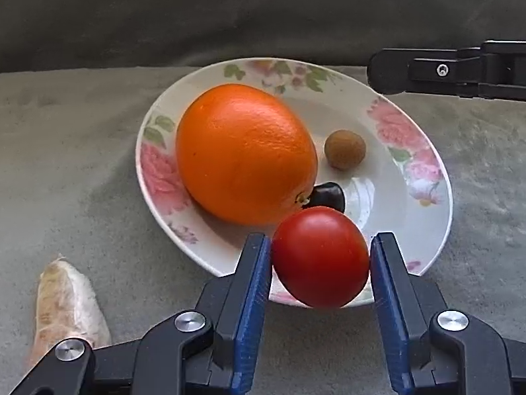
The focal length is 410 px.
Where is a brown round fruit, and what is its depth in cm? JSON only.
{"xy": [345, 149], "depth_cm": 25.0}
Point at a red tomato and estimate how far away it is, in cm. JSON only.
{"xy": [320, 253], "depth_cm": 11.5}
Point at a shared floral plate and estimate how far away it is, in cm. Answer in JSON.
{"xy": [400, 188], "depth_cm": 24.6}
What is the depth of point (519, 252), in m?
0.254
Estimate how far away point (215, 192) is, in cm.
17.7
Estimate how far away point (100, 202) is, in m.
0.193
